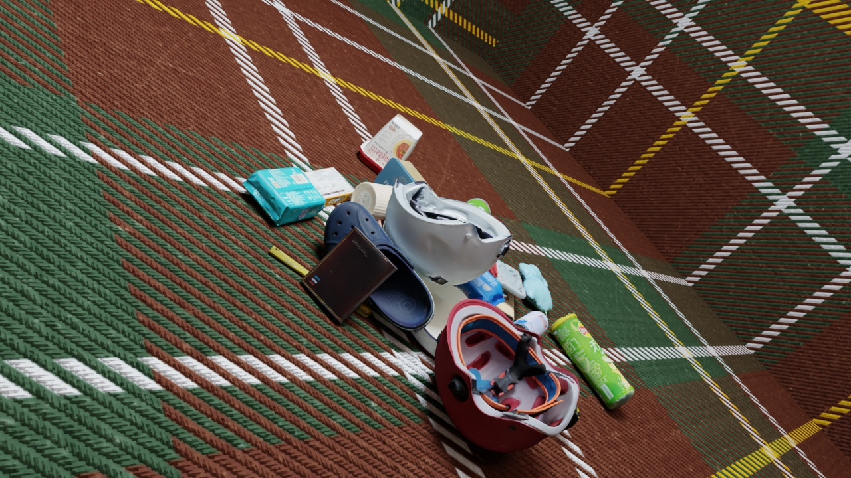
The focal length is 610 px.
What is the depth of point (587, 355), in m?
1.318
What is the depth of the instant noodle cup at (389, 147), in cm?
145.7
